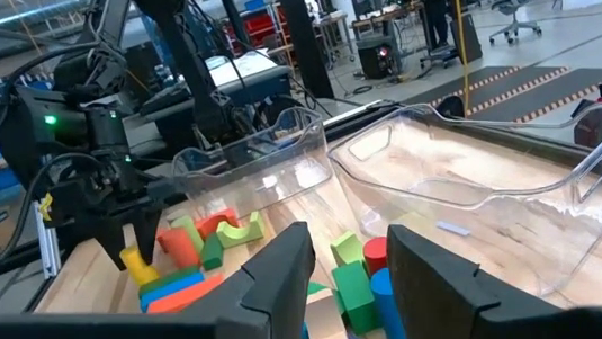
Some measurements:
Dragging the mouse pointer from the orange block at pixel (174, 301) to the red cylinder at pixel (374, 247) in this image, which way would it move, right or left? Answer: right
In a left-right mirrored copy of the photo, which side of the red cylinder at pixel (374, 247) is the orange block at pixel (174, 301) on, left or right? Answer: right
